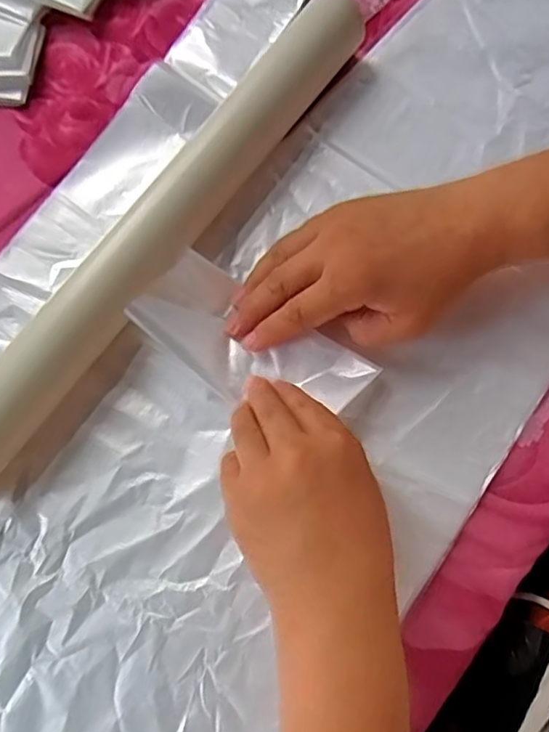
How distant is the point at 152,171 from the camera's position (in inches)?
13.91

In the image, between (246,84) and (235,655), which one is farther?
(246,84)

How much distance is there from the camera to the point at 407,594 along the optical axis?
0.953 ft

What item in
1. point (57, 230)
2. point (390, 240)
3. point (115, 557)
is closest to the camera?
point (390, 240)

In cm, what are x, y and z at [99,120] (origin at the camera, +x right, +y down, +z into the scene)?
(-11.1, -15.6, 36.5)

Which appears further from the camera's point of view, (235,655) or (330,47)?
(330,47)

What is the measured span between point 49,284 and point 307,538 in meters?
0.22

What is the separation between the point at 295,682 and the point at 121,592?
0.12 meters

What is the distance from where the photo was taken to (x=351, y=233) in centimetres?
28.2

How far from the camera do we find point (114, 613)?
298mm

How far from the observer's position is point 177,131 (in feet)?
1.18

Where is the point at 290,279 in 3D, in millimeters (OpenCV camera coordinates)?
(9, -45, 295)

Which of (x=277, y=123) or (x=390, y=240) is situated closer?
(x=390, y=240)

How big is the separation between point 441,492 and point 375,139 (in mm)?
218

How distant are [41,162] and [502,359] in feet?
1.00

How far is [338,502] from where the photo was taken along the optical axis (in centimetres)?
23.8

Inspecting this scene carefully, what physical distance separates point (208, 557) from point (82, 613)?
7.2 cm

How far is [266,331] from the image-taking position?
30.9 centimetres

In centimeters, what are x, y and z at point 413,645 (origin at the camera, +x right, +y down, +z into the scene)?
(7.3, 14.7, 29.1)

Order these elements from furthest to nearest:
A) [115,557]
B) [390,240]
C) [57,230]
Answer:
[57,230], [115,557], [390,240]

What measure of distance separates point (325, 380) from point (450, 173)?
0.516 ft

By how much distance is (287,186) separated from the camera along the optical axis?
1.142 ft

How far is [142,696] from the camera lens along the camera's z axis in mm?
288
